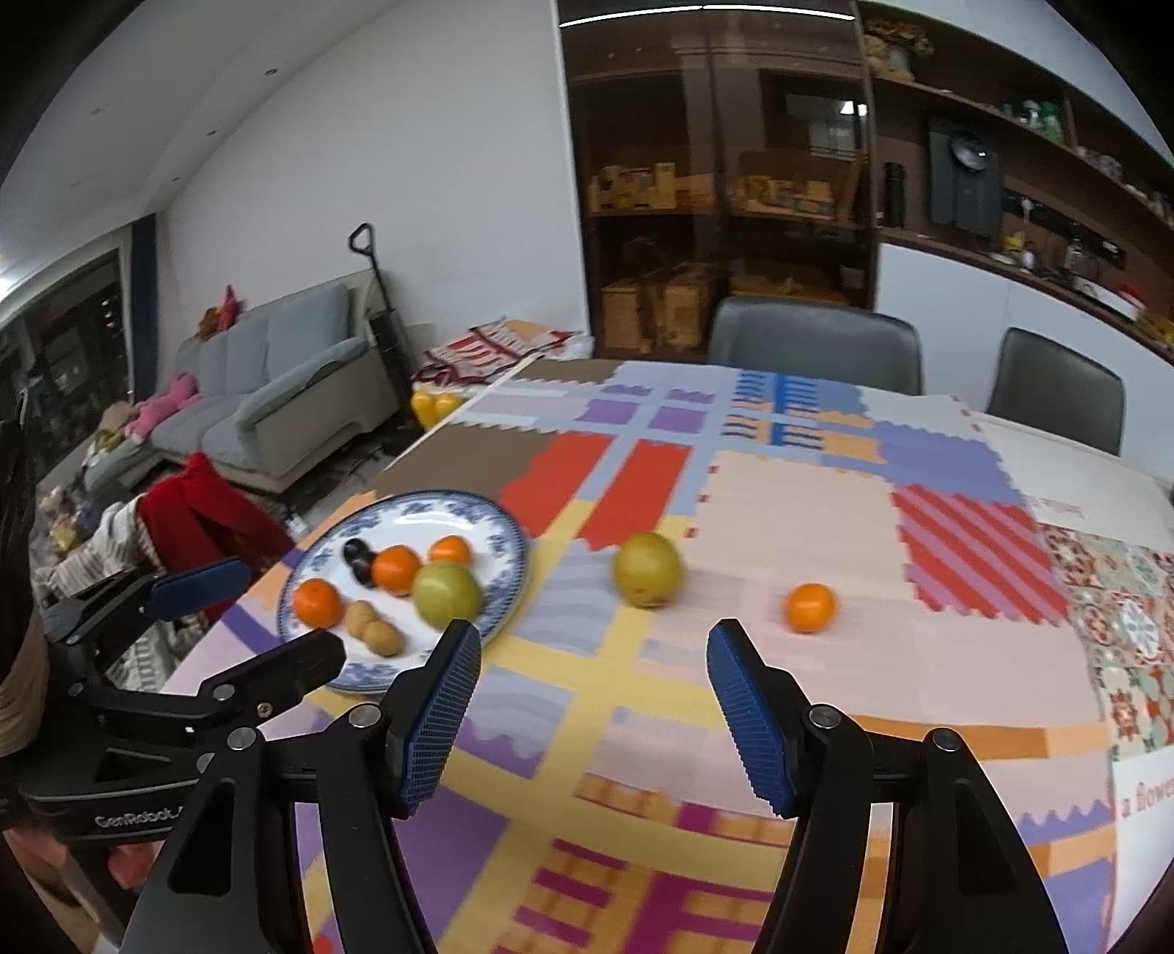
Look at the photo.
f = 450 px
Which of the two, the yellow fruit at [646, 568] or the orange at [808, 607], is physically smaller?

the orange

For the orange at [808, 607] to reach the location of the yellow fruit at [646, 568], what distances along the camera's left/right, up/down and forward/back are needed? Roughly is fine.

10 centimeters left, then 2 centimeters up, then 2 centimeters forward

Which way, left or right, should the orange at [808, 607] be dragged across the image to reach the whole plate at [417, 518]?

left

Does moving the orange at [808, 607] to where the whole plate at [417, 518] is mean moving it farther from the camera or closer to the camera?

farther

